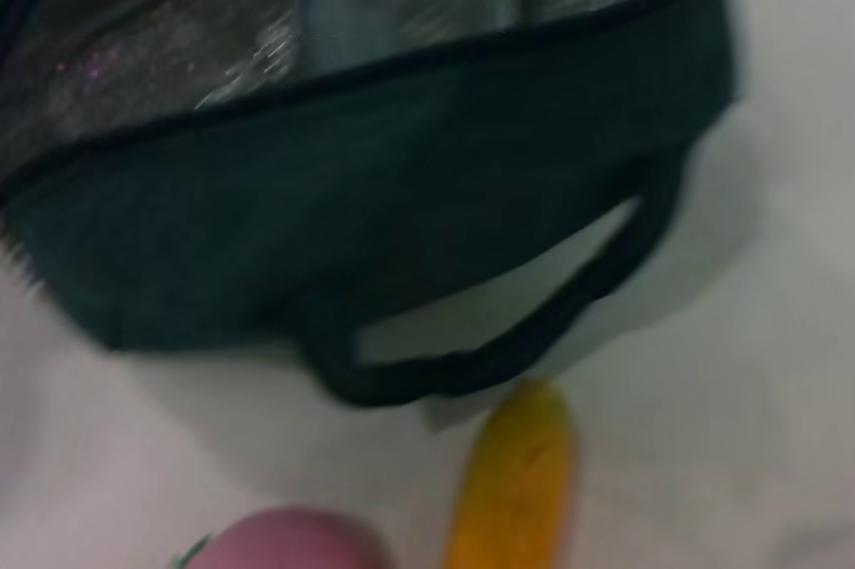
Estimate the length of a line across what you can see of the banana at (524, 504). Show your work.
True size ≈ 3.6 cm
Opposite edges: (458, 493), (566, 512)
Apparent size = √((566 − 458)² + (512 − 493)²) = 110 px
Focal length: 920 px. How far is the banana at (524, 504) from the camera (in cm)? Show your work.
Depth = focal length × true size / apparent size = 920 × 3.6 / 110 = 30.1 cm
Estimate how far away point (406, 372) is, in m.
0.293
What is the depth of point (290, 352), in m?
0.349
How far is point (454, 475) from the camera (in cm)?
32.2
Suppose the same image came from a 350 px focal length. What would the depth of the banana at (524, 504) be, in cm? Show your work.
Depth = focal length × true size / apparent size = 350 × 3.6 / 110 = 11.5 cm
